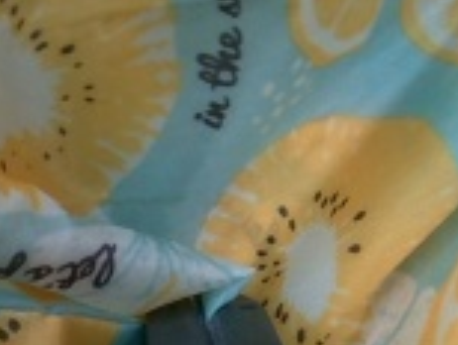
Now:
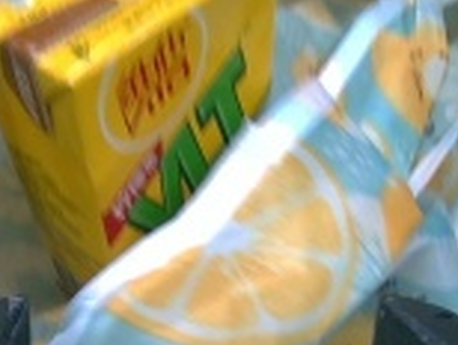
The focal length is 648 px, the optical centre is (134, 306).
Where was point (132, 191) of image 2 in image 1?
out of view
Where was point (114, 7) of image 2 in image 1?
out of view
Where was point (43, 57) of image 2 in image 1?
out of view
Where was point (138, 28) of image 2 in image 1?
out of view
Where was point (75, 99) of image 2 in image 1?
out of view
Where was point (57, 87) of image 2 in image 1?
out of view
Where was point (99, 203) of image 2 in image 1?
out of view
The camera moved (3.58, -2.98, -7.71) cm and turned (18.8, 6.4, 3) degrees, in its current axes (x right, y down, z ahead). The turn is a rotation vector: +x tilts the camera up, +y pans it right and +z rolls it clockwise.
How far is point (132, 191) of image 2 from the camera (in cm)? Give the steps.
Same point in image 1: out of view, so can't triangulate
Depth: about 16.3 cm
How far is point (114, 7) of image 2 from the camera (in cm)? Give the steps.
Same point in image 1: out of view, so can't triangulate
Depth: about 14.0 cm
